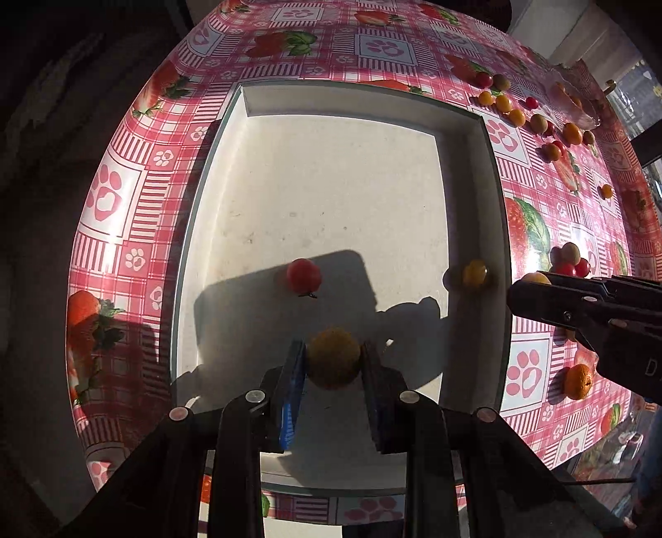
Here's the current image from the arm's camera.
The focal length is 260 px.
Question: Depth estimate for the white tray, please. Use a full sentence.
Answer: Relative to the camera, the white tray sits at a depth of 17.2 cm.

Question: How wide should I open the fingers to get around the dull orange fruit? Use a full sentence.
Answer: The dull orange fruit is approximately 2.4 cm in width.

